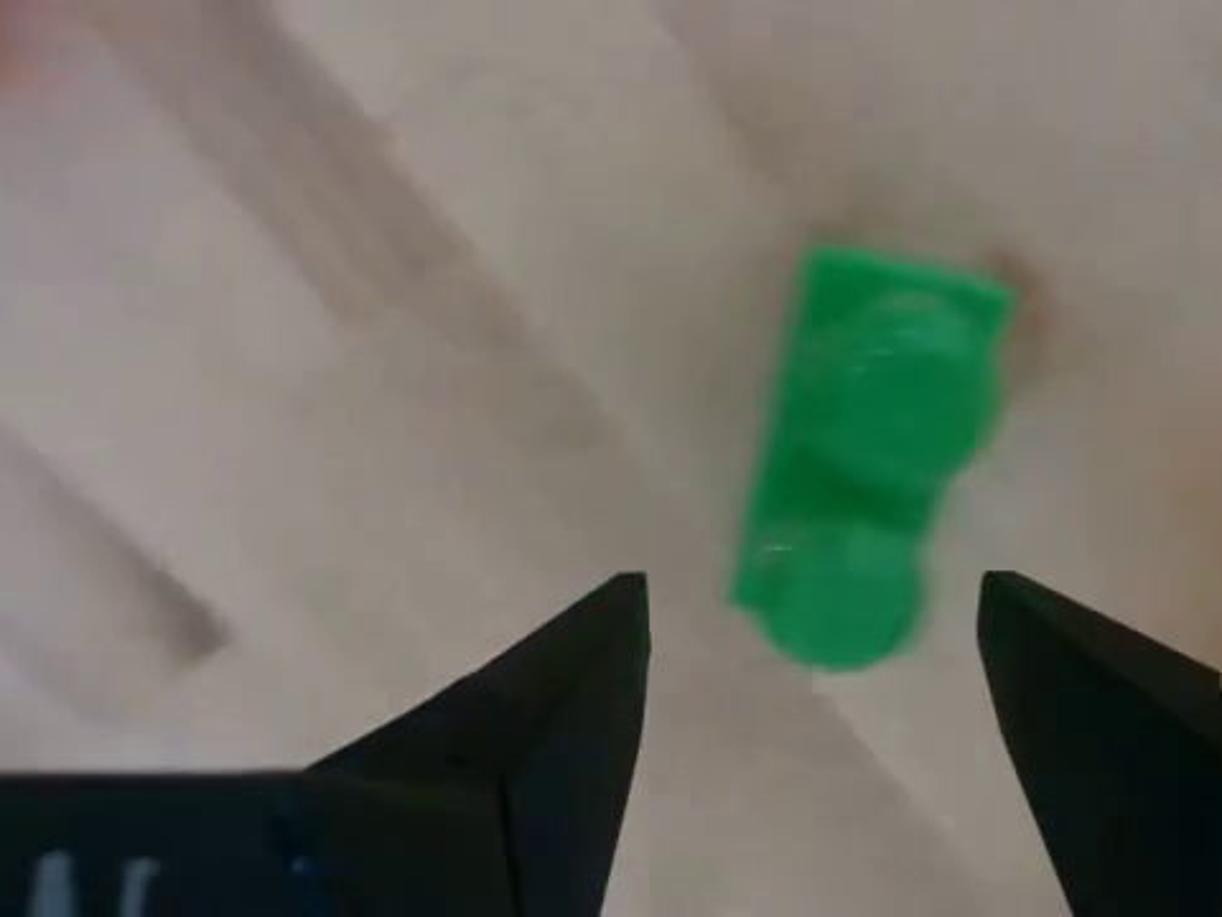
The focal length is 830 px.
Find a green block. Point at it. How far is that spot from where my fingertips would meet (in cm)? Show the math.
Where the fingertips would meet: pixel (816, 604), depth ≈ 10.9 cm
Green block: pixel (871, 447), depth ≈ 11.7 cm
Ahead = object depth − fingertip depth = 11.7 − 10.9 = 0.8 cm
Right of the fingertips ≈ 0.9 cm
Down from the fingertips ≈ -2.1 cm
Straight-line distance = √(ahead² + right² + down²) = √(0.8² + 0.9² + (-2.1)²) = 2.4 cm
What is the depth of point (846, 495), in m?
0.124
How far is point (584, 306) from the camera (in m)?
0.149
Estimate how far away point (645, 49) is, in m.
0.132
